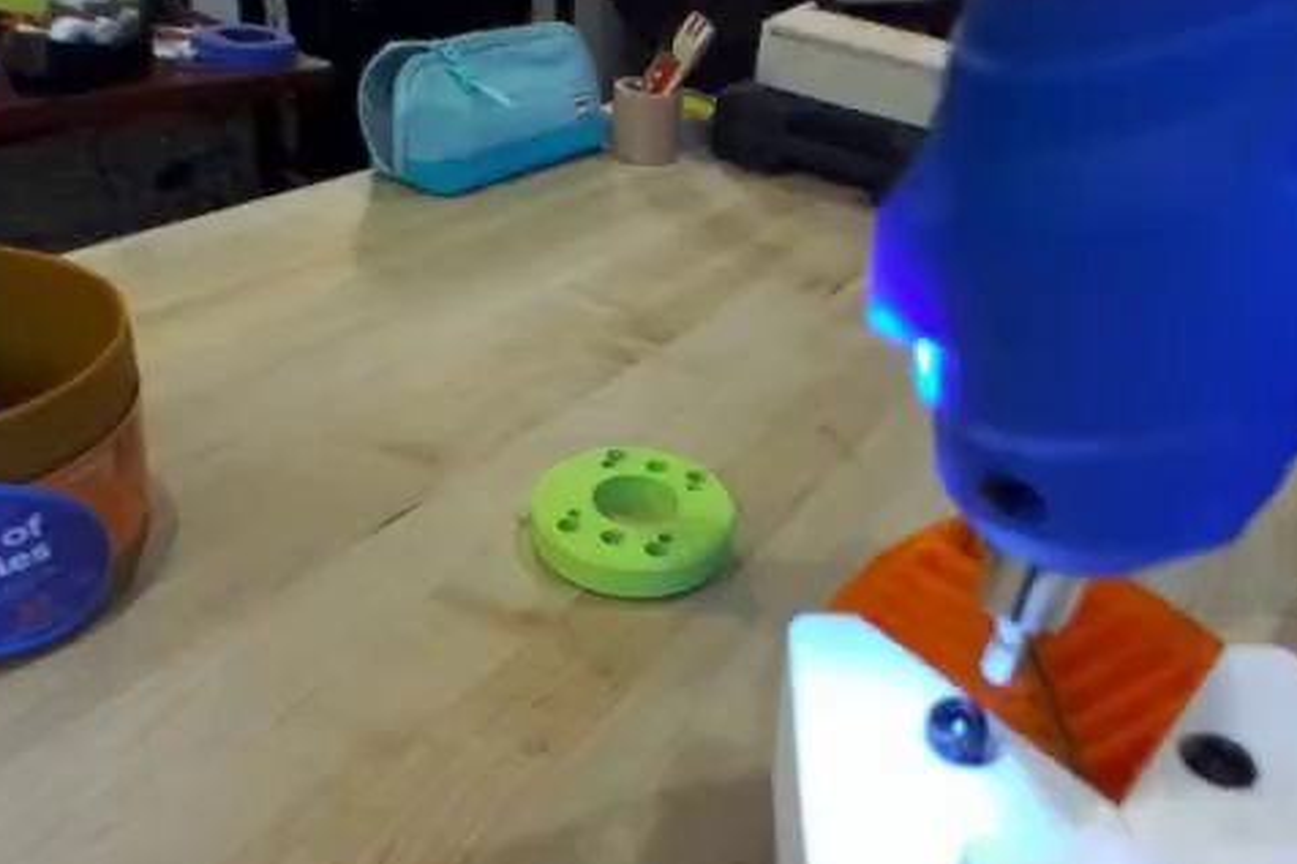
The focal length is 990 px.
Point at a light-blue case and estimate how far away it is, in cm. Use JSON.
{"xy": [480, 110], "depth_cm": 73.5}
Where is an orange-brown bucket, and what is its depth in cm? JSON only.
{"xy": [14, 494], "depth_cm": 30.1}
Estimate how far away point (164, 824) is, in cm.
29.9
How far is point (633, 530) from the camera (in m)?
0.415
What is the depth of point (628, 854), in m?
0.314
